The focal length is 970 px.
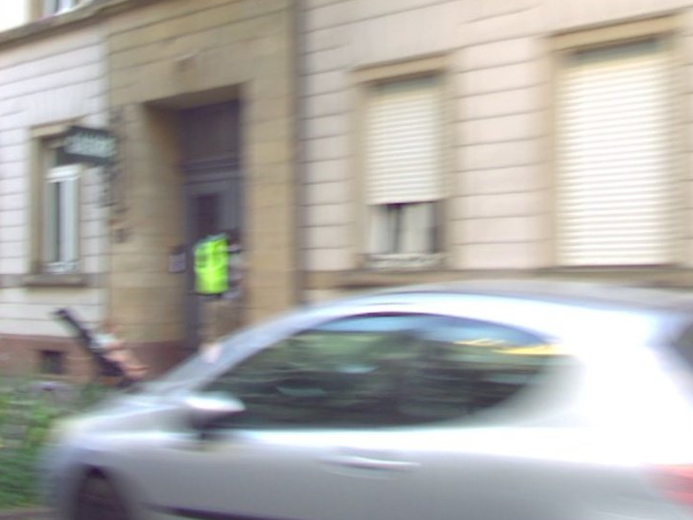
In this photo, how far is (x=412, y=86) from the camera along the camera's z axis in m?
9.42

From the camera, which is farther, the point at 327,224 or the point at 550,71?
the point at 327,224

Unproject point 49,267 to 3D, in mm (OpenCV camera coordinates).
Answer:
(-4072, 105, 12933)

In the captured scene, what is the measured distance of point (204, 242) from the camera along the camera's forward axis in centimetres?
1194

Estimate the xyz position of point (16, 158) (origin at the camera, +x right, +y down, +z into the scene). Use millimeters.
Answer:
(-4579, -1368, 13086)

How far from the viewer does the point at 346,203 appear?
965 centimetres

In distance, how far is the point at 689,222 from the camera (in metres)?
7.66

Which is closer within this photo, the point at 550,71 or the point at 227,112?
the point at 550,71

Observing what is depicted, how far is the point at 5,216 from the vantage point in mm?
13037

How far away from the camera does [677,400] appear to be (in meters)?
2.99

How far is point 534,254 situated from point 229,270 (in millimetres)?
3504

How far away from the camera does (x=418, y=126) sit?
30.7 feet

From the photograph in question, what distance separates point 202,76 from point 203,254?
227 cm

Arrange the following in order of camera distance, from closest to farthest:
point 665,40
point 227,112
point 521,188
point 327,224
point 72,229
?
point 665,40 < point 521,188 < point 327,224 < point 227,112 < point 72,229

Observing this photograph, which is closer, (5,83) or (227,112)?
(227,112)

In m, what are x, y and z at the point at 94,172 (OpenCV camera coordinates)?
(-3.17, -1.06, 11.85)

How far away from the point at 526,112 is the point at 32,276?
23.9ft

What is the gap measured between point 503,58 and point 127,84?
4.89 metres

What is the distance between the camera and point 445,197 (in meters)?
9.13

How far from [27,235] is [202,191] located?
9.53 ft

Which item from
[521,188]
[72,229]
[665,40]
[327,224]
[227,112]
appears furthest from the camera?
[72,229]

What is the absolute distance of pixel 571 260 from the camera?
8.38 meters

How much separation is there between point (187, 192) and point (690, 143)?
6.19 metres
